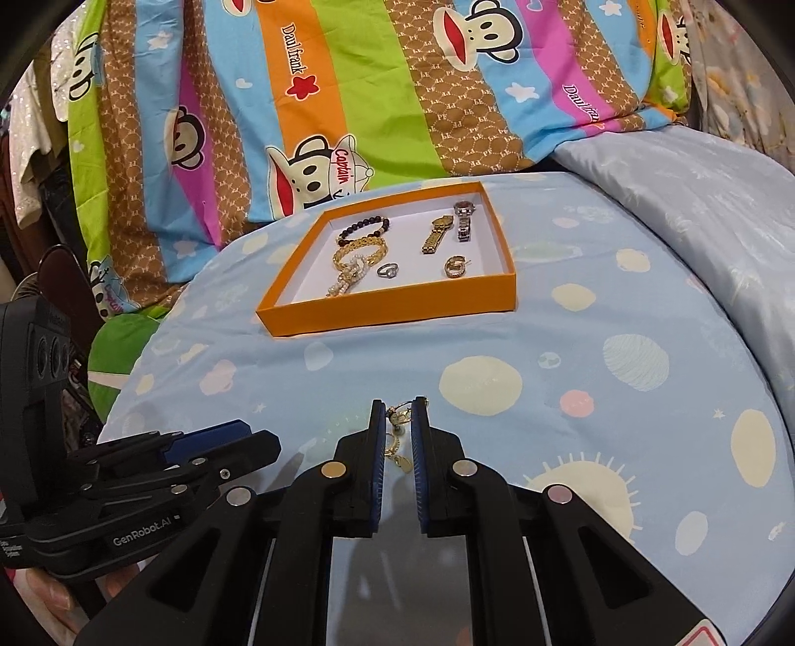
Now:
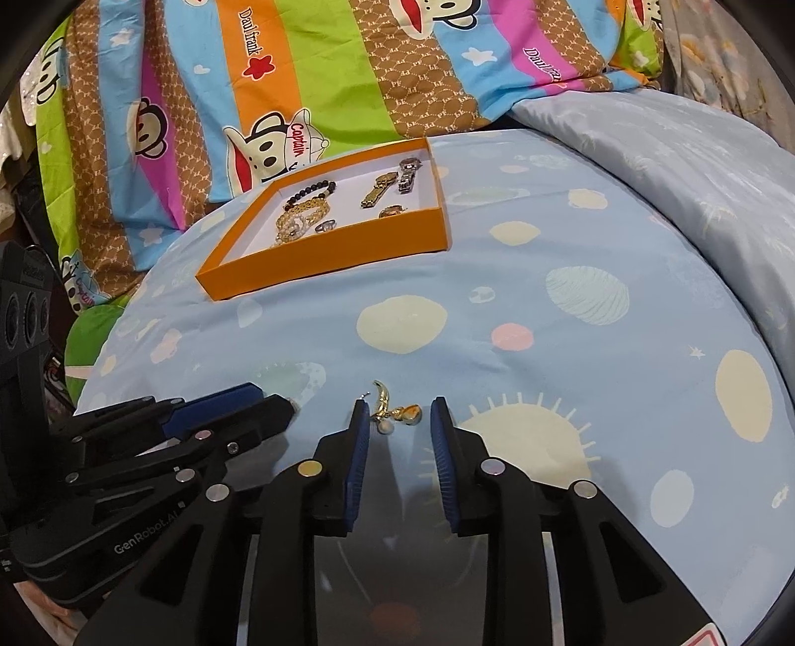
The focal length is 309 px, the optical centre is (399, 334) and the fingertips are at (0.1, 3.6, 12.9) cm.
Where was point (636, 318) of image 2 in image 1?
[674, 383]
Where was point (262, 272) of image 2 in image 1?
[329, 316]
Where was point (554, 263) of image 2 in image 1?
[609, 330]
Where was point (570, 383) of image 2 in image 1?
[623, 445]
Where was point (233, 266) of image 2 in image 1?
[299, 307]
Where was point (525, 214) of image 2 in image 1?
[581, 277]
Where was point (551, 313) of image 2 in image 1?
[608, 381]
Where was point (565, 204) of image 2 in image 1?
[614, 267]
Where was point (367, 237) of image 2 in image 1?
[440, 294]
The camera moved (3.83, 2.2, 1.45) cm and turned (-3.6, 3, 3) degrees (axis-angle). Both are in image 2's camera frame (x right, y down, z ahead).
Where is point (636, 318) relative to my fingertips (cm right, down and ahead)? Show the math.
In image 1: (674, 383)
Lens distortion: too large to triangulate
Depth ~ 12.5 cm
Right of the camera ~ 12.3 cm
Down from the camera ~ -0.8 cm
Offset = (right, down, depth) - fingertips = (12.3, -0.8, 12.5) - (0.1, 3.6, 12.9) = (12.2, -4.4, -0.4) cm
Between the fingers? no
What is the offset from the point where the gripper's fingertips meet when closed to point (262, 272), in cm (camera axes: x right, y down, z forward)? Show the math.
In image 1: (329, 316)
Lens distortion: too large to triangulate
Depth ~ 21.5 cm
Right of the camera ~ -10.4 cm
Down from the camera ~ -4.7 cm
Offset = (right, down, depth) - fingertips = (-10.4, -4.7, 21.5) - (0.1, 3.6, 12.9) = (-10.5, -8.3, 8.6) cm
Between the fingers? no
